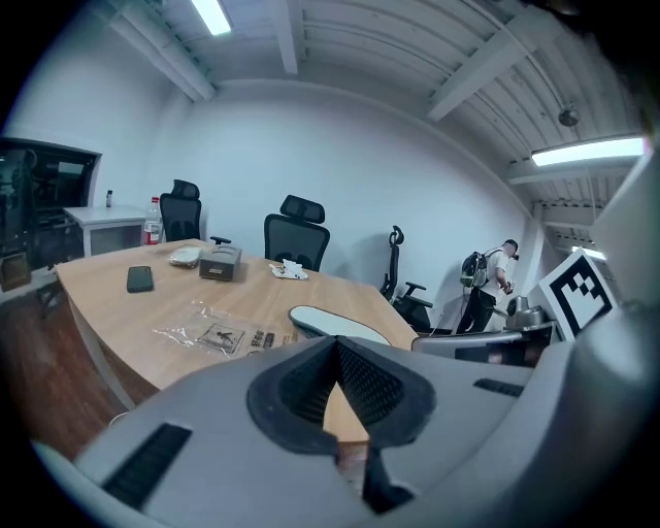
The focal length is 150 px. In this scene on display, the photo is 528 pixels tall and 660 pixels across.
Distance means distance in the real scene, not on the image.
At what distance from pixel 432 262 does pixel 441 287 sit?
42.4 centimetres

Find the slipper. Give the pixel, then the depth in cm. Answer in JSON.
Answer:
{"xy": [335, 322], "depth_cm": 38.0}

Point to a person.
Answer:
(485,285)

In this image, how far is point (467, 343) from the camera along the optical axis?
0.09 metres

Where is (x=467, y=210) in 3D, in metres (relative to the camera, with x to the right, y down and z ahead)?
(1.809, -0.665, 1.661)

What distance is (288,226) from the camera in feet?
3.71

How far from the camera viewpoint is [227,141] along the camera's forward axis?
1323 mm

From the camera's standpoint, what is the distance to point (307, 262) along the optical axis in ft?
4.00

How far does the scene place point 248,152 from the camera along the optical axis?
1380 mm

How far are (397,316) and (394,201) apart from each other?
4.600 ft

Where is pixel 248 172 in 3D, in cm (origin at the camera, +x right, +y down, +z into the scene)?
(-91.3, -94.4, 143.1)

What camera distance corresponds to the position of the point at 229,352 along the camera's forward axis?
0.23m

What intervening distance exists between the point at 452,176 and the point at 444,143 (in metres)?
0.44

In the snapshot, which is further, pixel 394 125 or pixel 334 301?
pixel 394 125

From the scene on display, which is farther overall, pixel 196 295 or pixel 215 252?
pixel 215 252

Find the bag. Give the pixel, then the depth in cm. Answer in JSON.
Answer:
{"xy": [211, 333], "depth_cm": 25.1}

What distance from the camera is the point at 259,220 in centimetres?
155.1

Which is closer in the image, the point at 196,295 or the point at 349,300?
the point at 196,295

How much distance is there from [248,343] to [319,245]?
1.04 meters

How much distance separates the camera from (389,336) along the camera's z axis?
0.43 m
